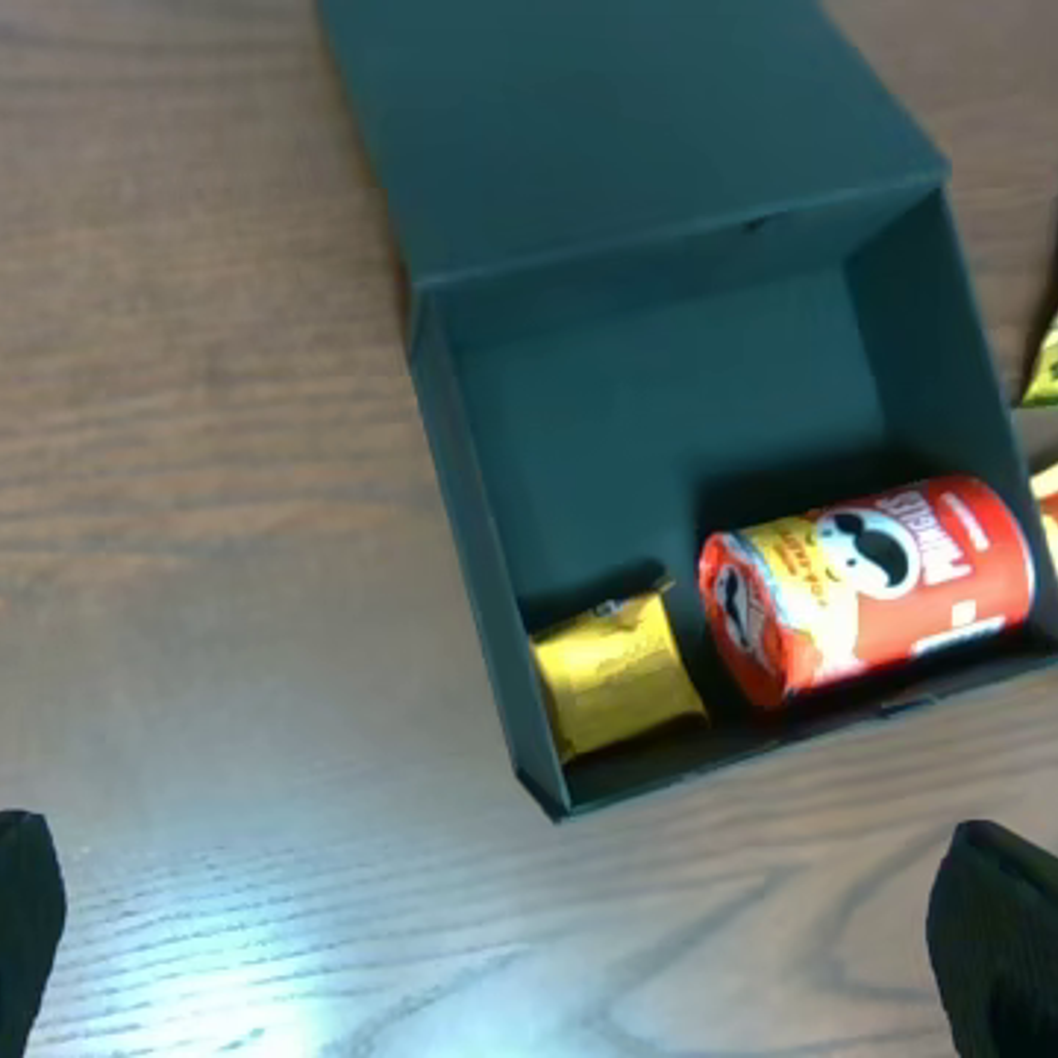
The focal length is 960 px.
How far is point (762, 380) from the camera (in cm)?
41.1
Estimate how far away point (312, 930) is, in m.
0.372
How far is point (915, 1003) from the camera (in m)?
0.399
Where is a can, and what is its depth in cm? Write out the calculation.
Position in the image: (844, 589)
Endpoints: (713, 629), (1026, 549)
Apparent size = sqrt((1026 - 713)**2 + (629 - 549)**2) = 323 px
Actual size ~ 11.8 cm
Depth = focal length * actual size / apparent size = 960 * 11.8 / 323 = 35.1 cm
